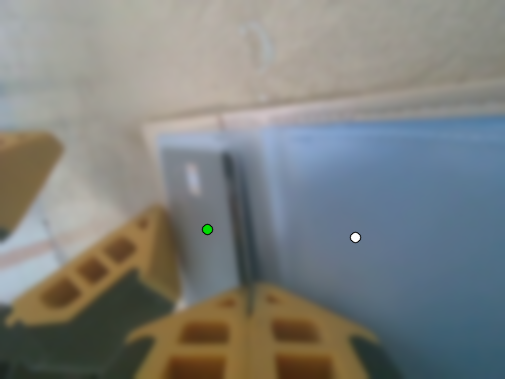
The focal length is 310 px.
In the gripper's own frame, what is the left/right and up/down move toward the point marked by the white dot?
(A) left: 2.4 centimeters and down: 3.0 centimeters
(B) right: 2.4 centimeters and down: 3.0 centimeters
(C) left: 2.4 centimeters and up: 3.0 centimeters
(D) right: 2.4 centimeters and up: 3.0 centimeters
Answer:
(D)
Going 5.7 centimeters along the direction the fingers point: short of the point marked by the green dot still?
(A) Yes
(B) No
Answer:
(B)
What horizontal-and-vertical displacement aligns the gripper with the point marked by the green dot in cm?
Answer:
left: 1.7 centimeters and up: 0.7 centimeters
